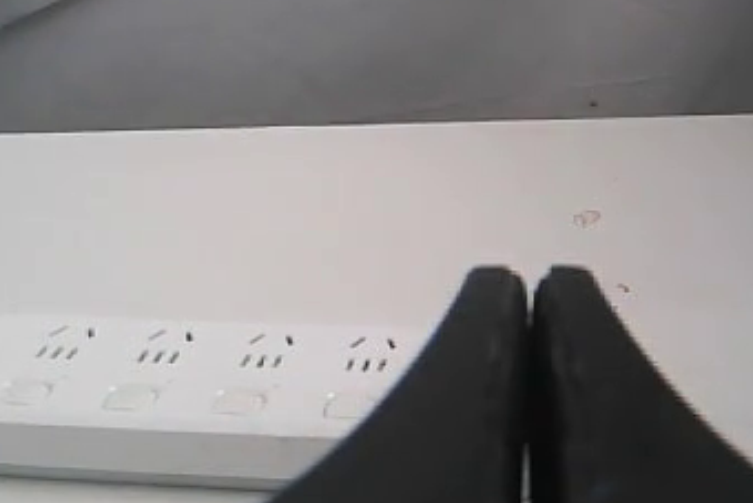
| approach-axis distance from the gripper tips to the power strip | 24.7 centimetres |
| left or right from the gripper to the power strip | left |
